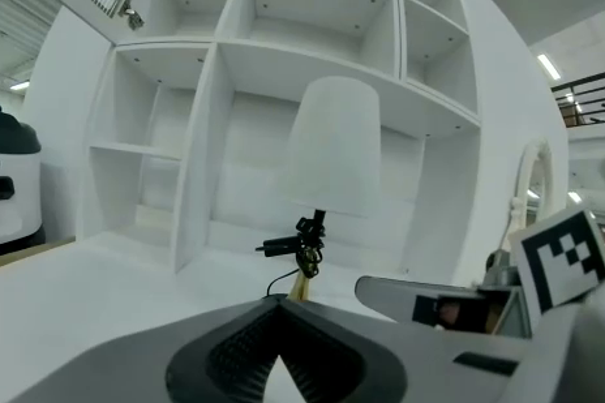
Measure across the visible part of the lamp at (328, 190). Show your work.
True span ≈ 12.1 cm
Edge pixels: (279, 176), (376, 204)
Span in the image = √((376 − 279)² + (204 − 176)²) = 101 px
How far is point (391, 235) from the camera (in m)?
0.62
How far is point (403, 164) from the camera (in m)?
0.60
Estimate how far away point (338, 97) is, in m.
0.22
